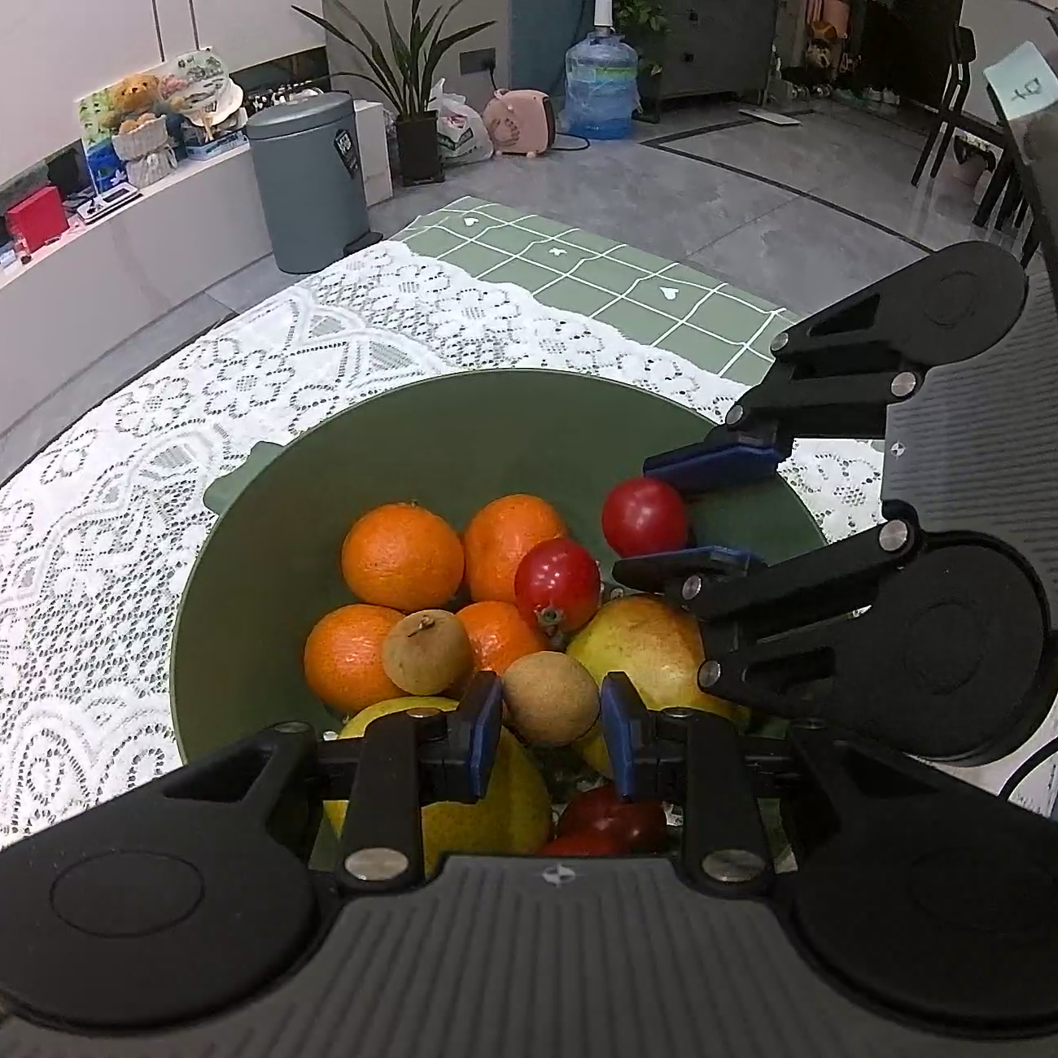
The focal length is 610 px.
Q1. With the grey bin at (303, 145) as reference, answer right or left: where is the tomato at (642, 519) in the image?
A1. Right

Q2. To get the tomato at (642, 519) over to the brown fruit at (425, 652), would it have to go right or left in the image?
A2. Left

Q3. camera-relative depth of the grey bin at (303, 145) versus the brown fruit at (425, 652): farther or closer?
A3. Farther

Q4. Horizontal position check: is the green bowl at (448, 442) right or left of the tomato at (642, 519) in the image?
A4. Left

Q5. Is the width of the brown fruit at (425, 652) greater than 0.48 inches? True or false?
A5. True

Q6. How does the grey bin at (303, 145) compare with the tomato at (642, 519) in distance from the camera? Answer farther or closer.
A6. Farther

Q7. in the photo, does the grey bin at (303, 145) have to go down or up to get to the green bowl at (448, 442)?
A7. Down

